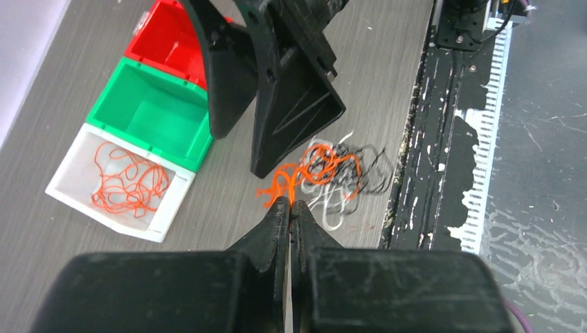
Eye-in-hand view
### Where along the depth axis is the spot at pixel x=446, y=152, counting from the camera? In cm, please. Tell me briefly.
The spot at pixel x=446, y=152 is at a depth of 47.2 centimetres.

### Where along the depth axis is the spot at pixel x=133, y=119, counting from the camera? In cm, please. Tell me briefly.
The spot at pixel x=133, y=119 is at a depth of 53.7 centimetres.

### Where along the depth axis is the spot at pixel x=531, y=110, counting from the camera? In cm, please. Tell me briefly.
The spot at pixel x=531, y=110 is at a depth of 47.0 centimetres.

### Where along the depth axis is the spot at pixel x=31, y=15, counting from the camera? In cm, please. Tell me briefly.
The spot at pixel x=31, y=15 is at a depth of 56.9 centimetres.

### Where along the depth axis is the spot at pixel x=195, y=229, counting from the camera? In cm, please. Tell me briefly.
The spot at pixel x=195, y=229 is at a depth of 49.0 centimetres.

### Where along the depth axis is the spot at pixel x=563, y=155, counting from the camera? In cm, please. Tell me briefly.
The spot at pixel x=563, y=155 is at a depth of 45.1 centimetres.

